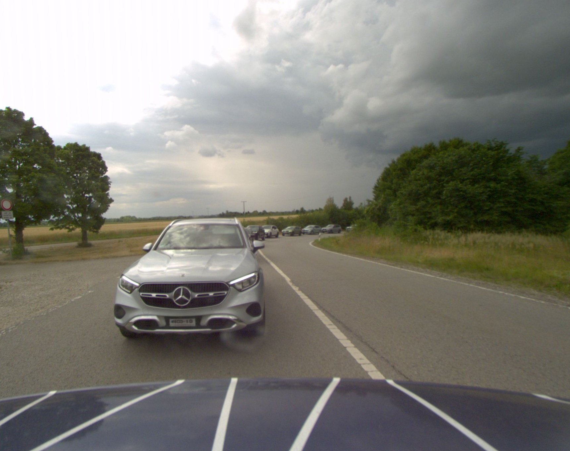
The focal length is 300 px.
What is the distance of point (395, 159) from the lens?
33473 mm

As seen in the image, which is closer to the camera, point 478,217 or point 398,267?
point 398,267

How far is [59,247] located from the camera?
2218cm

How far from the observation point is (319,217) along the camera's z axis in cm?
6848

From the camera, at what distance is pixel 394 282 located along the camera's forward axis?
352 inches

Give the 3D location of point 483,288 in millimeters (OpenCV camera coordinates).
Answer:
(4885, 1596, 8648)

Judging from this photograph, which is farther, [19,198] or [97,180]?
[97,180]

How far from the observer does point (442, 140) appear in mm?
31329

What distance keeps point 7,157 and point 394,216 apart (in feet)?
84.3

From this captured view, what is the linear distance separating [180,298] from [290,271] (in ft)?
24.8

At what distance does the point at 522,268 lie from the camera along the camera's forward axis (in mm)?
11567

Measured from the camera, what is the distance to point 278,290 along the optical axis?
7.42 m

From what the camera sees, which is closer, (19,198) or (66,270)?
(66,270)

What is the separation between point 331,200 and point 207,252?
2725 inches

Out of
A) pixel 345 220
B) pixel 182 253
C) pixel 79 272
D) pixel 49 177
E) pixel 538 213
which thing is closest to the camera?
pixel 182 253

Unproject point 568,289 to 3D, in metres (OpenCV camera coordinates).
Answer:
(6.57, 1.52, 8.46)

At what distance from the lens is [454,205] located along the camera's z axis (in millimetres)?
20519

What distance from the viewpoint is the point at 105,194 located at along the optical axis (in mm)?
20808

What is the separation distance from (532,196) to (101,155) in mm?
29615

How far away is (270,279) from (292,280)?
0.62m

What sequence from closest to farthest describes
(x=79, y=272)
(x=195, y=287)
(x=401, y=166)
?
(x=195, y=287), (x=79, y=272), (x=401, y=166)

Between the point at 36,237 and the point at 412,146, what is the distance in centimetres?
3909

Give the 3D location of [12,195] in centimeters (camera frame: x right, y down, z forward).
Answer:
(-1758, -193, 1680)
